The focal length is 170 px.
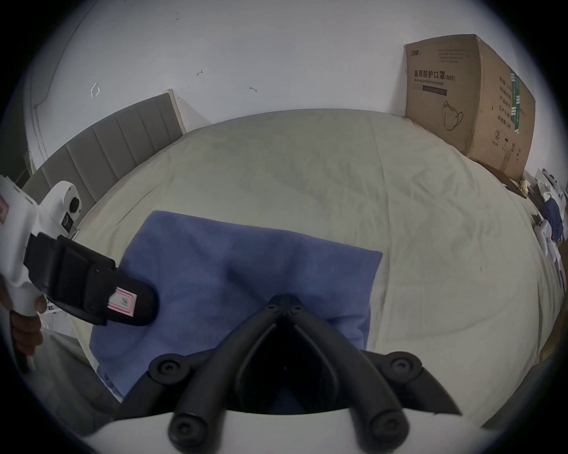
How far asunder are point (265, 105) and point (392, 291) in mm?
1100

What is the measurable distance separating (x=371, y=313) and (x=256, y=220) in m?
0.148

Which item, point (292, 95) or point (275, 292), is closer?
point (275, 292)

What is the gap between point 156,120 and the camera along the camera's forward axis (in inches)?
27.79

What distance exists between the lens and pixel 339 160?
273 mm

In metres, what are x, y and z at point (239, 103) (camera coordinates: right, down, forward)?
(-0.279, -0.777, 0.849)

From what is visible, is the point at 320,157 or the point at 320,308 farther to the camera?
the point at 320,157

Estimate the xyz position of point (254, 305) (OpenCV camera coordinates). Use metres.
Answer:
(-0.022, 0.059, 0.117)

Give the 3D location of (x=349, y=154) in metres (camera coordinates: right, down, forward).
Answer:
(0.125, -0.139, 0.287)

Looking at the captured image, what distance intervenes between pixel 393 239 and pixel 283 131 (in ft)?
1.425

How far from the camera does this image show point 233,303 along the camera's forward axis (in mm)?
119

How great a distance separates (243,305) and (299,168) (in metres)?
0.220

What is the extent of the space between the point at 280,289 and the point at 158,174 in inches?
19.81

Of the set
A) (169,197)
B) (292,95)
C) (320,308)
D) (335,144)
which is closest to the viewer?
(320,308)

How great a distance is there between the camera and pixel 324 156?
28.9 cm

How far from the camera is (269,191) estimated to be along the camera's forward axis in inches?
8.95

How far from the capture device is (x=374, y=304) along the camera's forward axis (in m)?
0.112

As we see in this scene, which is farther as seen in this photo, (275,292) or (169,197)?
(169,197)

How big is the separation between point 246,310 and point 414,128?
31.98 inches

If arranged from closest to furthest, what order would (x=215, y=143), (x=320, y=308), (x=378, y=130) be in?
1. (x=320, y=308)
2. (x=378, y=130)
3. (x=215, y=143)

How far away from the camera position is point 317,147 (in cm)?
32.4

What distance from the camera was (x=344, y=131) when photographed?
408 millimetres

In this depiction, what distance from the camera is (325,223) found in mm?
173
